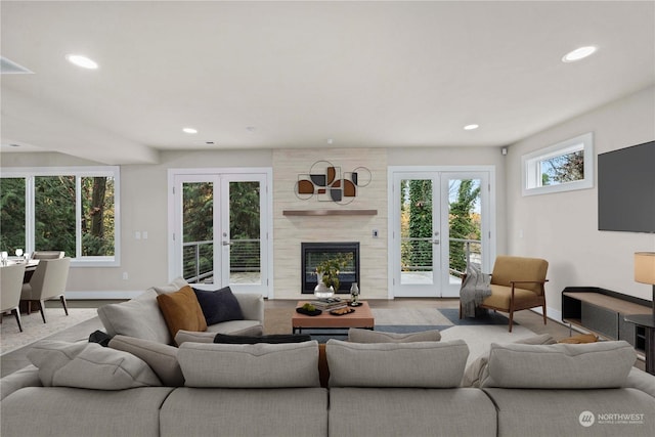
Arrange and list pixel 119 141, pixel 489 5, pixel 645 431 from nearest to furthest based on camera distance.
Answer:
pixel 645 431 < pixel 489 5 < pixel 119 141

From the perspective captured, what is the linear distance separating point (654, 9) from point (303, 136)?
11.7ft

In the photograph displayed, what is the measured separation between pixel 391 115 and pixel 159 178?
4.00 metres

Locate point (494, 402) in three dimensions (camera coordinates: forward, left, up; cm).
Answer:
(124, -61, -67)

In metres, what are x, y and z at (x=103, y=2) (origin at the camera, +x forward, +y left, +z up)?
(1.81, 1.19, 1.15)

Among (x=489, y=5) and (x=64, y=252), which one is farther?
(x=64, y=252)

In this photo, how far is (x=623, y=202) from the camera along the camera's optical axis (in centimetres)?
328

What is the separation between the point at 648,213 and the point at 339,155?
3814 millimetres

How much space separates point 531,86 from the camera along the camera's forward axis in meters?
3.01

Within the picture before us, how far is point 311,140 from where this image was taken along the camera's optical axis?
5.00 meters

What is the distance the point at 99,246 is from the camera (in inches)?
225

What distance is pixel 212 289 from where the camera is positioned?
5691 millimetres

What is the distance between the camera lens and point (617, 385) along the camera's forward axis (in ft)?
4.24

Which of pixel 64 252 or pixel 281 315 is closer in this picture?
pixel 281 315

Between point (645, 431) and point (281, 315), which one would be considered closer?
point (645, 431)

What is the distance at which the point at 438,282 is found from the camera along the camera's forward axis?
560 cm

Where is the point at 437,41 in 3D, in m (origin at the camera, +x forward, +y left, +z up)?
(2.24, -0.72, 1.16)

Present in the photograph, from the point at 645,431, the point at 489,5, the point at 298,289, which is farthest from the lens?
the point at 298,289

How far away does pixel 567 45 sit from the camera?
7.50ft

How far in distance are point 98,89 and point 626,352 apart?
12.9 feet

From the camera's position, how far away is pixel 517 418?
1.20 metres

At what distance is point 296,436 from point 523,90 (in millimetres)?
3310

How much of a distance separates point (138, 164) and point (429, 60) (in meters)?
4.99
